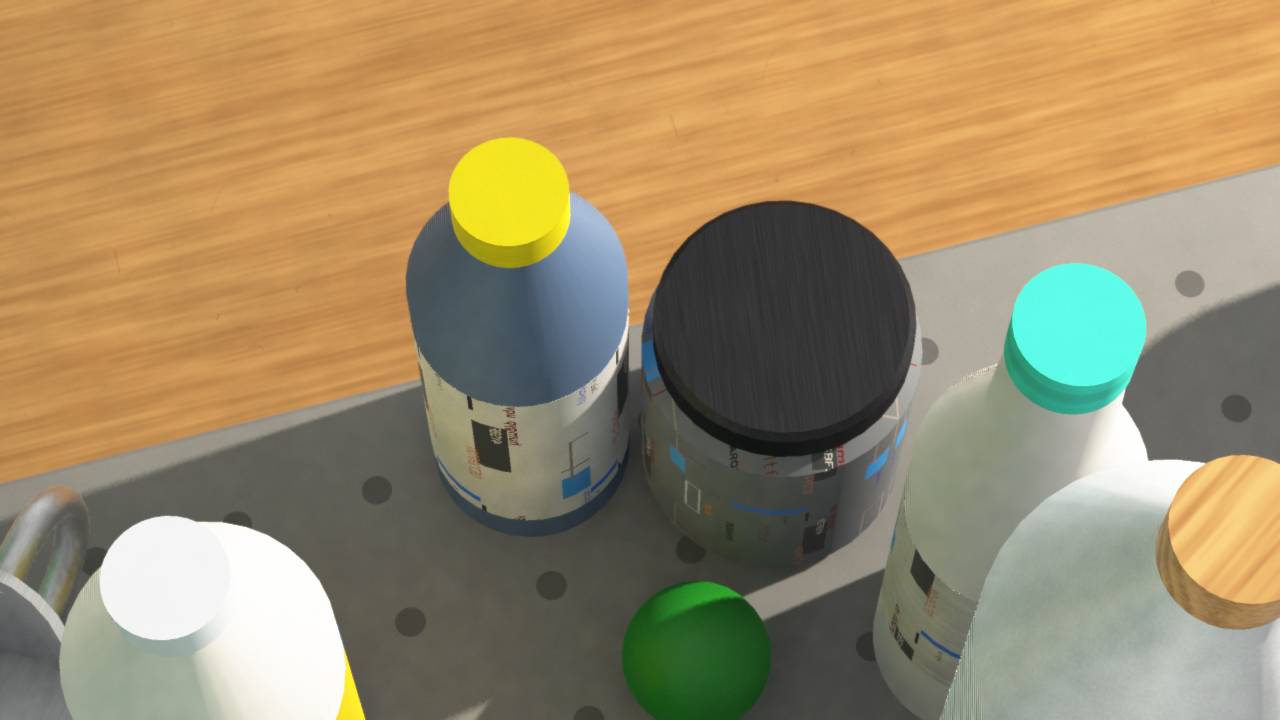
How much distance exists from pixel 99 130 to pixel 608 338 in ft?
3.554

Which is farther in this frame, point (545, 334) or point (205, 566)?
point (545, 334)

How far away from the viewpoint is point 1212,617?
0.586m

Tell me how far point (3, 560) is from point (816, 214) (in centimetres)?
24.1

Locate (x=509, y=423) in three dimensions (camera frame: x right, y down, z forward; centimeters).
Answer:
(-3.5, 1.7, 82.5)

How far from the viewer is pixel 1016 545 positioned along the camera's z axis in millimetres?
656

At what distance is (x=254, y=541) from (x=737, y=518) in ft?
0.539

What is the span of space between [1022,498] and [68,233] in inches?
45.58

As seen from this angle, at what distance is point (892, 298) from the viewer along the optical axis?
82.8 cm

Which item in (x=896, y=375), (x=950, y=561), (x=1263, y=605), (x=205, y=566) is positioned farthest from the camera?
(x=896, y=375)

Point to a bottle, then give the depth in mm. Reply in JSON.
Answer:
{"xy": [522, 343], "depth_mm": 788}

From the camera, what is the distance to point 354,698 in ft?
2.618

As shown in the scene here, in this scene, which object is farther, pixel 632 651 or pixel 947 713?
pixel 632 651

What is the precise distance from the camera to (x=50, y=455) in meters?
1.751

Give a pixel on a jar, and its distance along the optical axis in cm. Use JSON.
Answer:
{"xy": [777, 382], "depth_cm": 81.9}

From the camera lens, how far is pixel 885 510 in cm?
91.2

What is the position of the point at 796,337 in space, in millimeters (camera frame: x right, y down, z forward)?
(42, -6, 824)

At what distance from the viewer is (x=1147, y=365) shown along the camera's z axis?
931mm

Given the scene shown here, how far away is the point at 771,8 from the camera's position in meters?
1.864
